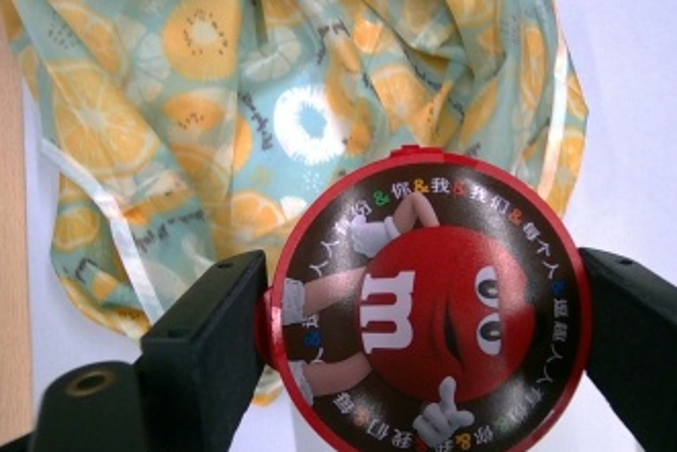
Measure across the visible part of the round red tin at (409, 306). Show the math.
Actual span ~ 6.3 cm
Endpoints: (286, 244), (573, 388)
Apparent span = sqrt((573 - 286)**2 + (388 - 244)**2) = 321 px
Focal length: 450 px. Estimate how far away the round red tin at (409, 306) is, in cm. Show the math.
Depth = focal length * actual span / apparent span = 450 * 6.3 / 321 = 8.8 cm
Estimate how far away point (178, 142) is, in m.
0.23
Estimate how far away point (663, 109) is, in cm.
31.7
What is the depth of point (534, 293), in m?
0.09
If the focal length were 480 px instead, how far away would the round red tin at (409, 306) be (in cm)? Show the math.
Depth = focal length * actual span / apparent span = 480 * 6.3 / 321 = 9.4 cm
